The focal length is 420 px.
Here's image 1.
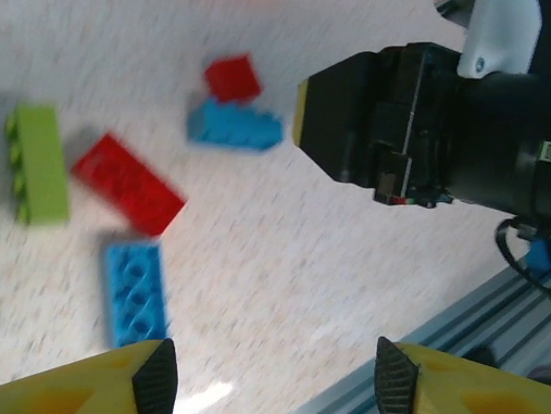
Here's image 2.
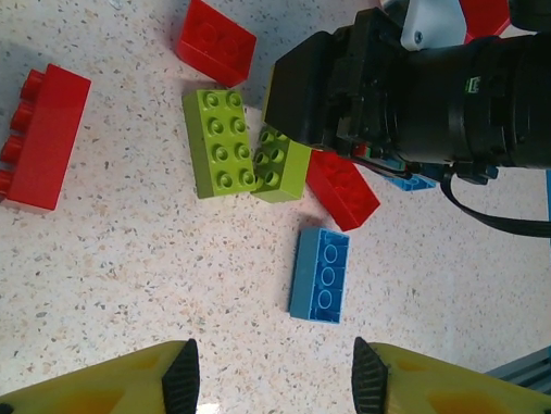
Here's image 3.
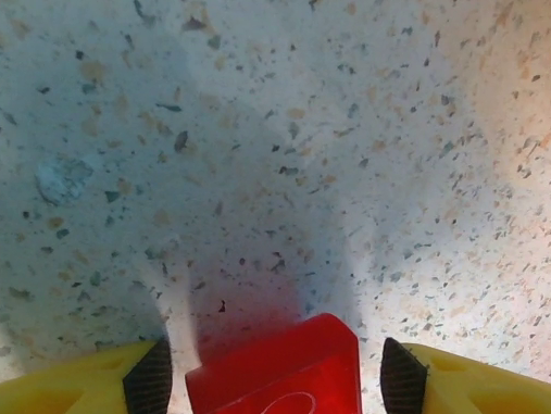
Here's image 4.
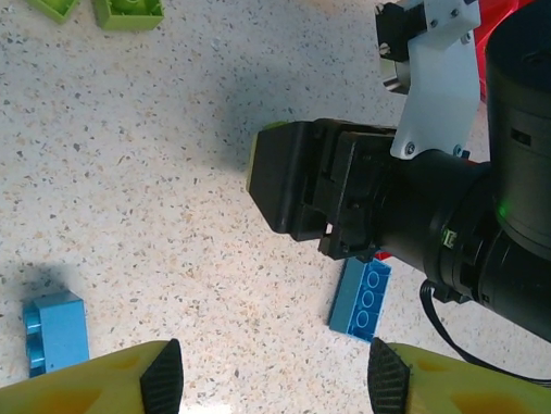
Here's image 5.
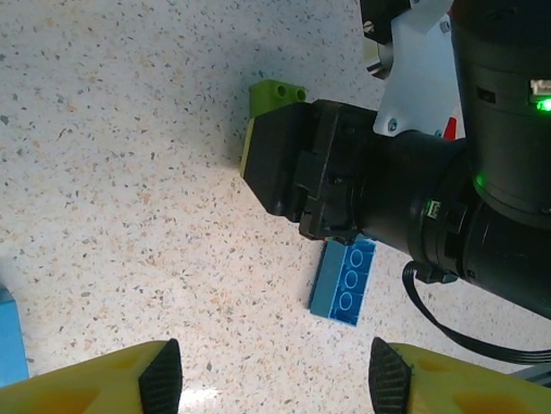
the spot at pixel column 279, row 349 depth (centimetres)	29.4
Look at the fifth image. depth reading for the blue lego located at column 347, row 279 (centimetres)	30.9
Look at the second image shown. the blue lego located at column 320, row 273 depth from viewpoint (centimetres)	29.7
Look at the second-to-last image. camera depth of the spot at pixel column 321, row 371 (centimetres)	32.9
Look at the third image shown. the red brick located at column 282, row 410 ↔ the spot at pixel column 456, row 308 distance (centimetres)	7.1
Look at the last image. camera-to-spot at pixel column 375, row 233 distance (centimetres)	20.0
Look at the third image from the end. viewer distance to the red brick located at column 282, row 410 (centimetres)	8.8
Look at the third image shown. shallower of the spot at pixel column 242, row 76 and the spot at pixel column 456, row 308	spot at pixel column 242, row 76
